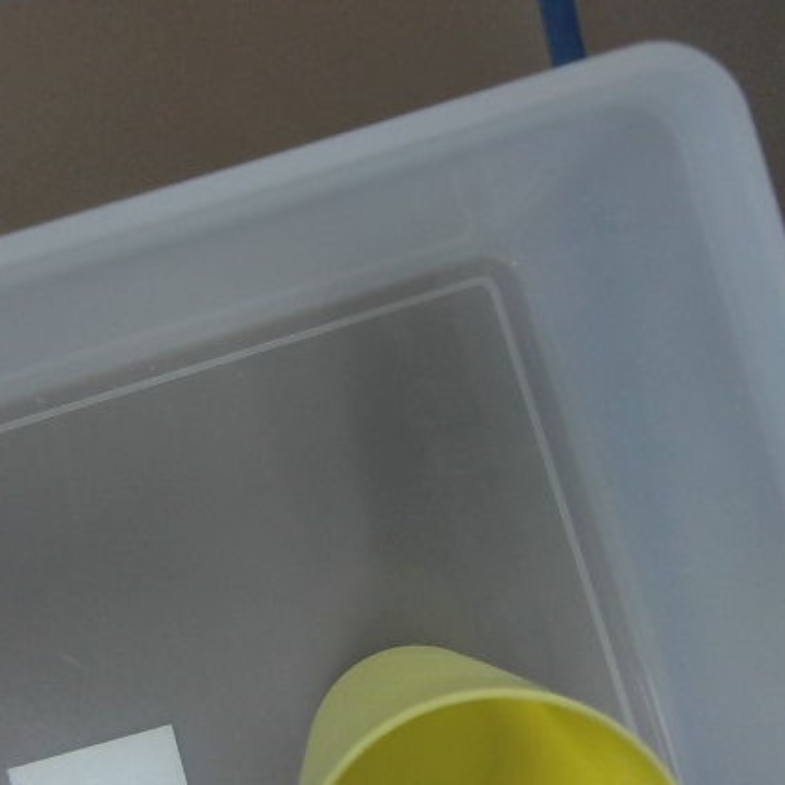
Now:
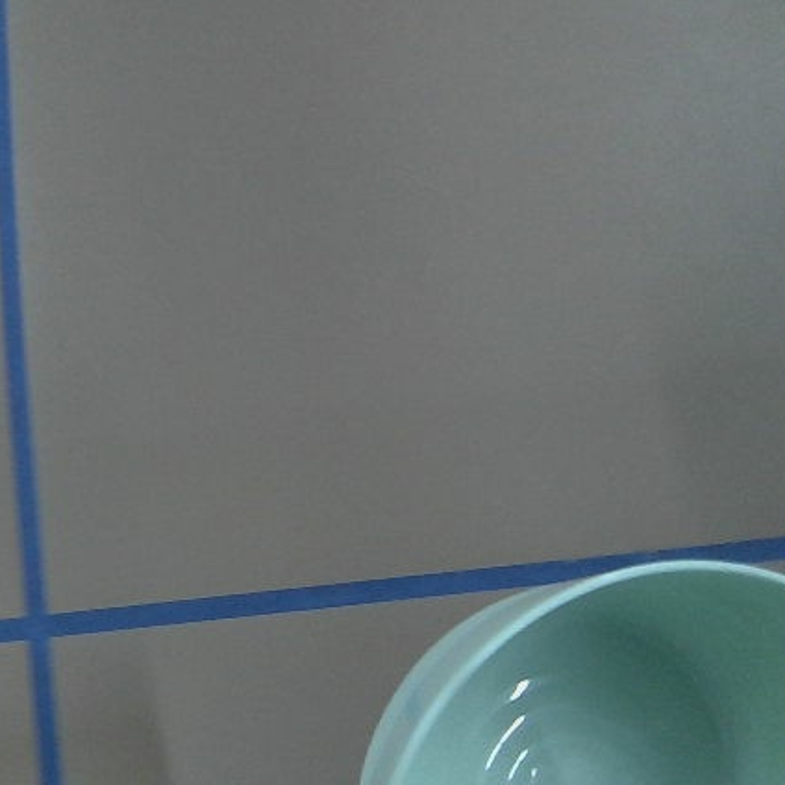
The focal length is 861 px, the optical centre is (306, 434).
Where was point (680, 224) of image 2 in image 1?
out of view
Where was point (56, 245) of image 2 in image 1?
out of view
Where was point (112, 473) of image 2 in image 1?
out of view
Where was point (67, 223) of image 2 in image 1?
out of view
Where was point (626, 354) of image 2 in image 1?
out of view
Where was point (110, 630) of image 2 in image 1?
out of view
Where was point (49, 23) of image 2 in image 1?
out of view
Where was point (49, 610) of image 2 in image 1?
out of view
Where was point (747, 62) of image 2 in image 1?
out of view
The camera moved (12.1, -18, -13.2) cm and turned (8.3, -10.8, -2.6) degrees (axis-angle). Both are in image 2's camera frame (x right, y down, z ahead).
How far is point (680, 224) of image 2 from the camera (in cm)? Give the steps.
Same point in image 1: out of view, so can't triangulate
Depth by eye: about 38.3 cm
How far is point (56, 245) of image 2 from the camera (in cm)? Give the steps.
Same point in image 1: out of view, so can't triangulate
Depth by eye: about 42.1 cm
